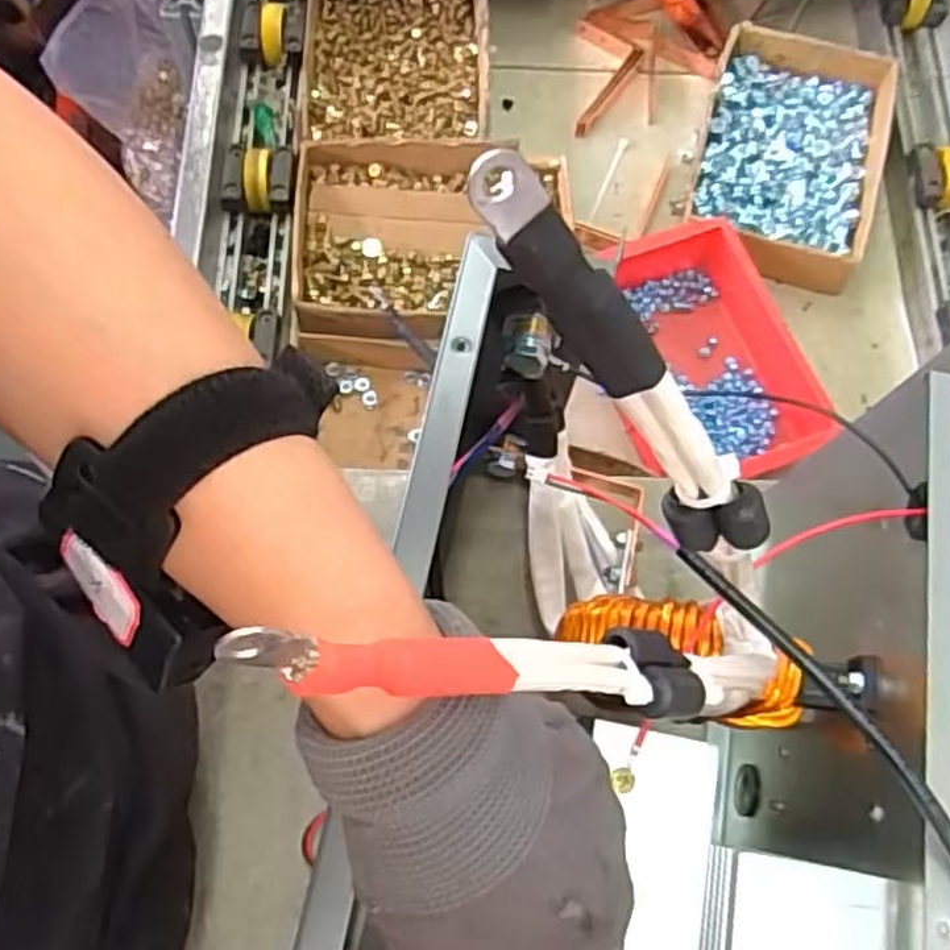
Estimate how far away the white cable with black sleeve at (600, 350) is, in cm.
21.3
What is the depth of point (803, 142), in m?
0.712
